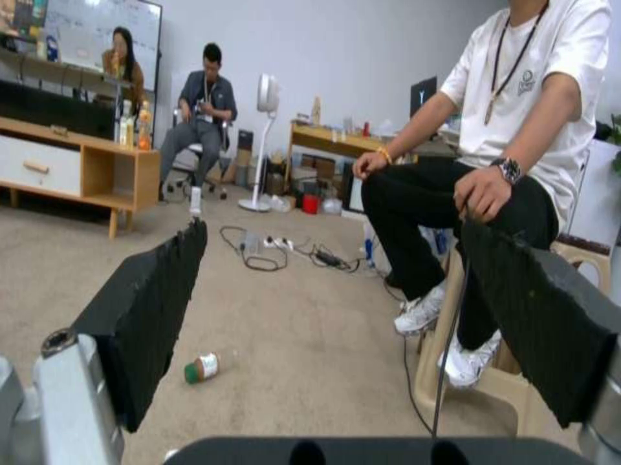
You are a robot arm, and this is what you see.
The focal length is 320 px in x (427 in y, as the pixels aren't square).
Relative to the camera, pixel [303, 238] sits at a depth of 2.59 metres.
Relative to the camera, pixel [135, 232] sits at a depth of 1.88 metres.
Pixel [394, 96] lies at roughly 4.69 metres from the camera.
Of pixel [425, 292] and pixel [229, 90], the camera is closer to pixel [425, 292].
